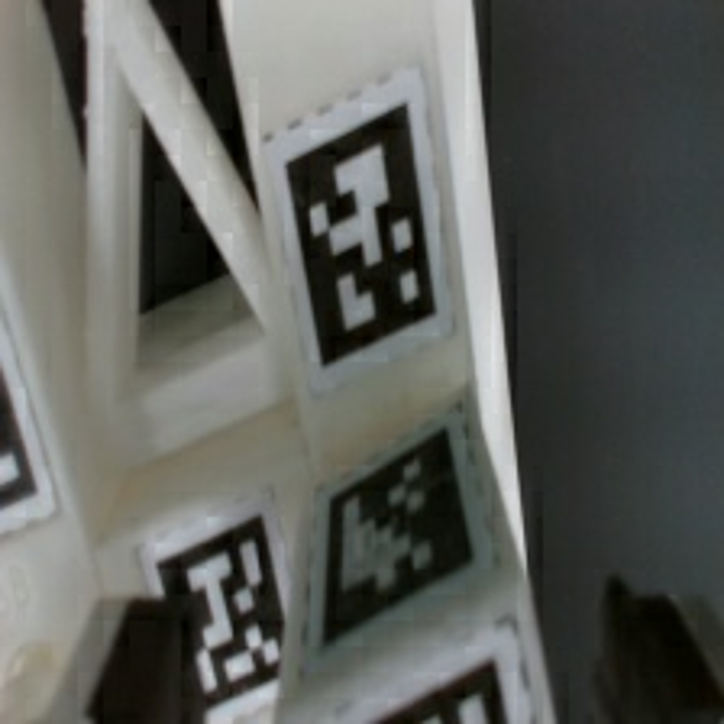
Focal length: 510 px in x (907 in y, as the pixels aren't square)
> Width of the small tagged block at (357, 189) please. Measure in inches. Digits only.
1.0
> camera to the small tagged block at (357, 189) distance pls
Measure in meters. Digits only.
0.084
